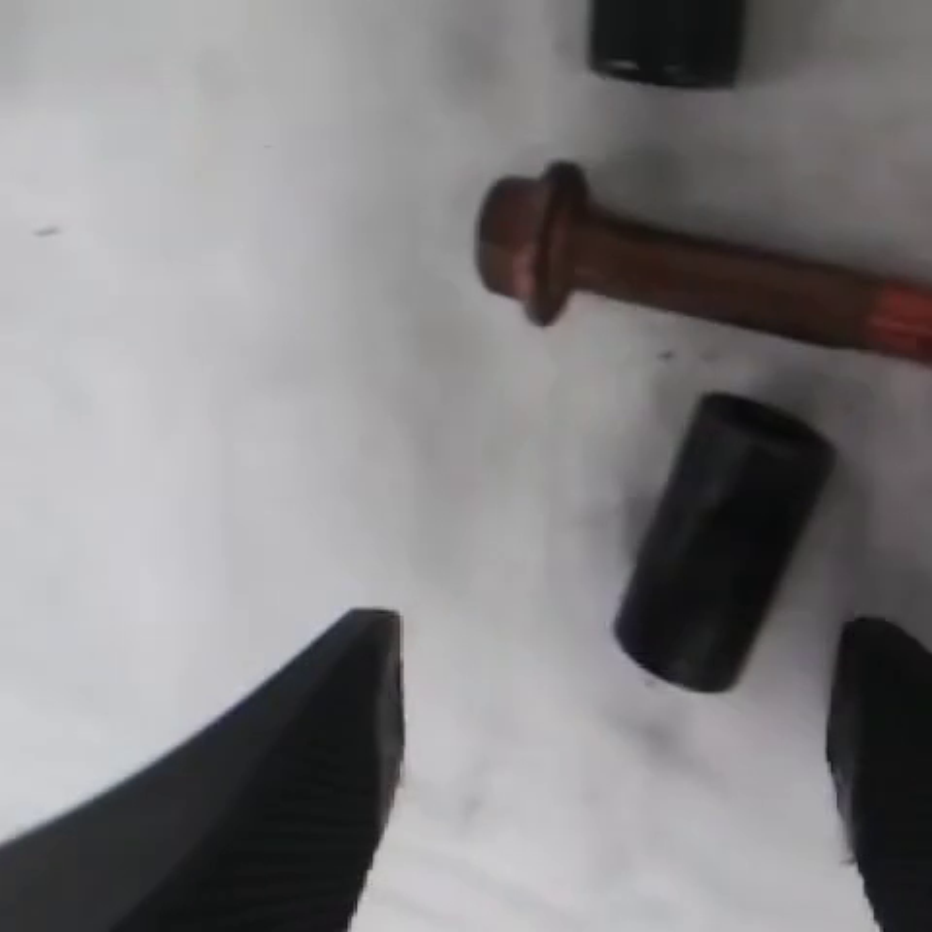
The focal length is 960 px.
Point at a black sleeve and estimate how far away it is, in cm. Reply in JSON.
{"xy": [723, 542], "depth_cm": 11.1}
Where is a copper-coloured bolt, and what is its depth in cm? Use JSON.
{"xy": [800, 299], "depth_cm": 10.9}
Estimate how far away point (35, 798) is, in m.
0.18
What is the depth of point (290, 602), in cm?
15.3
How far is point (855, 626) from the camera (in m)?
0.11
